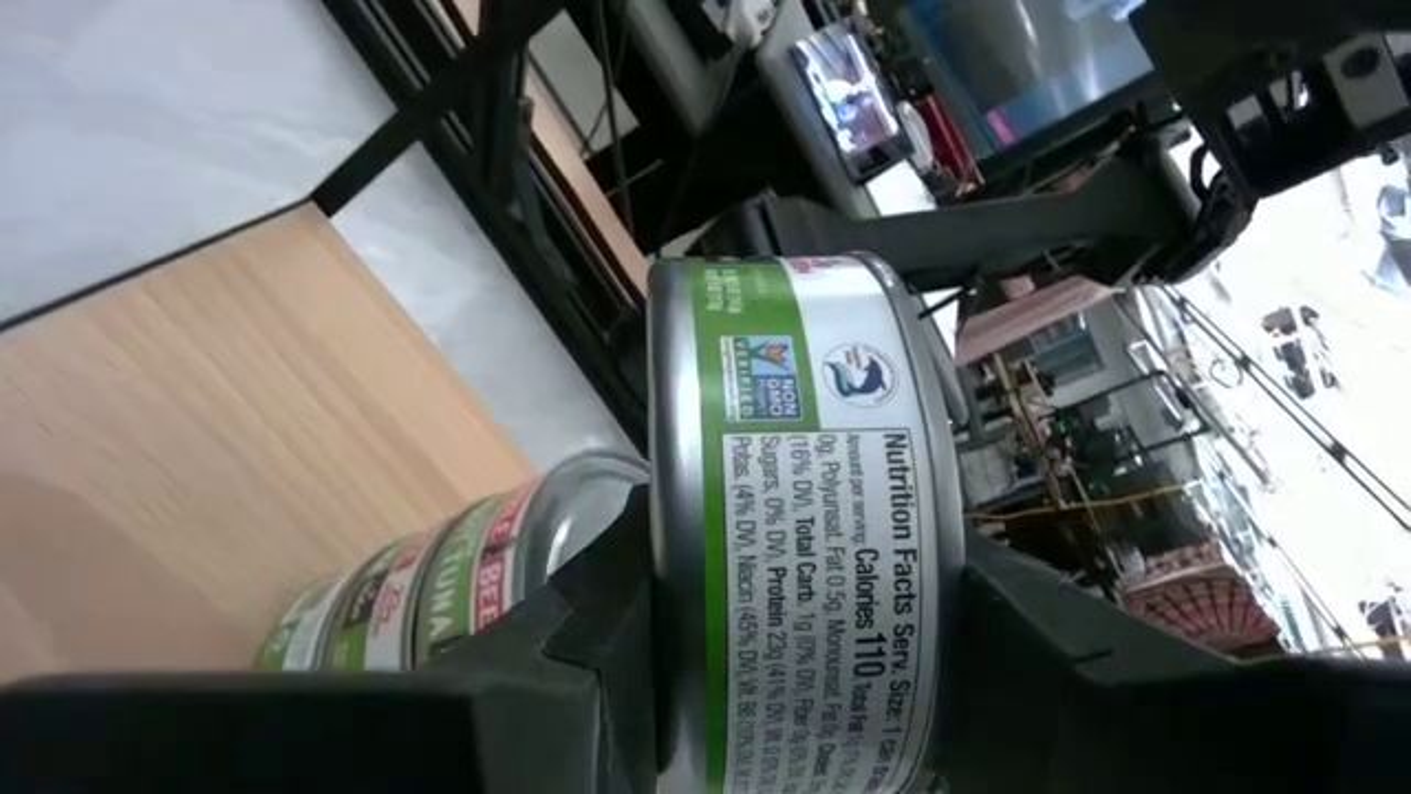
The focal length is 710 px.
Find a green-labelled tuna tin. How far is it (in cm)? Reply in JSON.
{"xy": [521, 532], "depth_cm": 14.4}
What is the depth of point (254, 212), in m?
0.28
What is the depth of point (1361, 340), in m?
3.64
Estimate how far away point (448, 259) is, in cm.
37.2
